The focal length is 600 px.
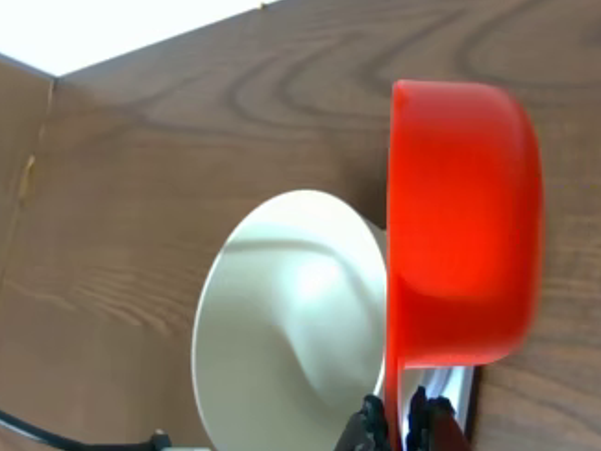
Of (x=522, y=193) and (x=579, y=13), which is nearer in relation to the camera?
(x=522, y=193)

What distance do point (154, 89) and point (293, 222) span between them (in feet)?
1.509

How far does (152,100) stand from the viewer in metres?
0.777

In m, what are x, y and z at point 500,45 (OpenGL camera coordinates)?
(0.140, 0.126, -0.408)

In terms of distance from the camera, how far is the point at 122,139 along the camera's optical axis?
812mm

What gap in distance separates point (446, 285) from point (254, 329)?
1.132ft

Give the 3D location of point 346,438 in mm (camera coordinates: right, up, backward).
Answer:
(7, -31, -87)

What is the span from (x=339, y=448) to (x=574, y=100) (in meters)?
0.335

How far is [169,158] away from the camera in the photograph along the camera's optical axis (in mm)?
710

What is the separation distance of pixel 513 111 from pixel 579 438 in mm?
273

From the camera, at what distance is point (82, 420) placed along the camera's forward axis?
0.712m

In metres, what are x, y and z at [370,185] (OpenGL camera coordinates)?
(0.056, 0.031, -0.466)

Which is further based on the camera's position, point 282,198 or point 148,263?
point 148,263

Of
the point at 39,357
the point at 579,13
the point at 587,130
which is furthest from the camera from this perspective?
the point at 39,357

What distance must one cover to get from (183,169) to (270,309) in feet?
0.977

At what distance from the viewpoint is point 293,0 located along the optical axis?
604 millimetres

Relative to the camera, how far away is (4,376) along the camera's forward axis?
908 mm

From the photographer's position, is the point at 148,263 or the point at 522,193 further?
the point at 148,263

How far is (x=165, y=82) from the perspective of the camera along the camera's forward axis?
0.763 m

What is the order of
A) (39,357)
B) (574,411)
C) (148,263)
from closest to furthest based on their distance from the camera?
(574,411)
(148,263)
(39,357)

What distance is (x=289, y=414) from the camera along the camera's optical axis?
394 millimetres

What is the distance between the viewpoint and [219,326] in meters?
0.412

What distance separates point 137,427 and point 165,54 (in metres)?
0.445
